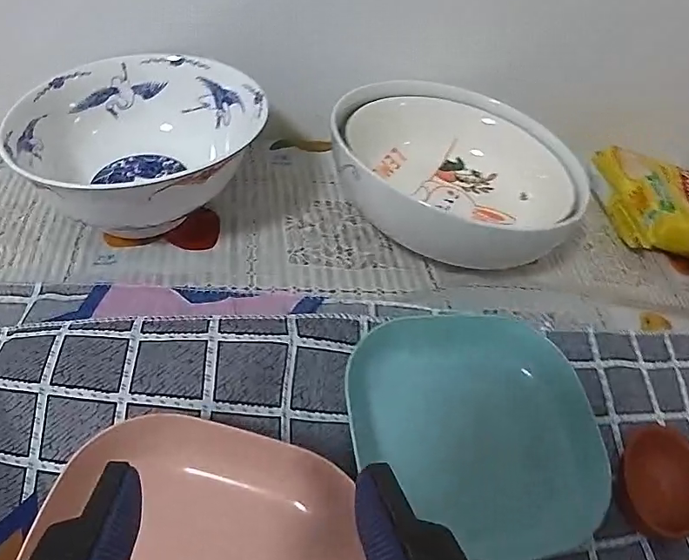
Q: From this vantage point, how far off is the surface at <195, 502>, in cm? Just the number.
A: 22.2
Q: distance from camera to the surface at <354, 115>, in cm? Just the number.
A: 39.6
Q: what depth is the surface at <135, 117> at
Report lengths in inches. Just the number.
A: 15.4
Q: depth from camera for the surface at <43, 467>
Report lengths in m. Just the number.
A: 0.219
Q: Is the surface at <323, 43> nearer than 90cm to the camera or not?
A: Yes
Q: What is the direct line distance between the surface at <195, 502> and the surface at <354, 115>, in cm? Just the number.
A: 29.6
